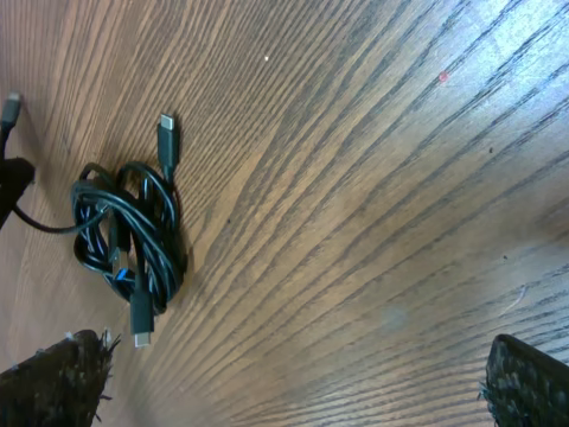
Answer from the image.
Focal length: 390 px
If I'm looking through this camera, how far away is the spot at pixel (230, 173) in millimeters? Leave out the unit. 195
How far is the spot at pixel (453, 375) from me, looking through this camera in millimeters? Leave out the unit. 147
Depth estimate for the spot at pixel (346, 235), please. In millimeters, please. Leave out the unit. 160
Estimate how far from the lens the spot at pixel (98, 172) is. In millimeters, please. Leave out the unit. 265
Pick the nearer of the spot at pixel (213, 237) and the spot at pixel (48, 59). spot at pixel (213, 237)
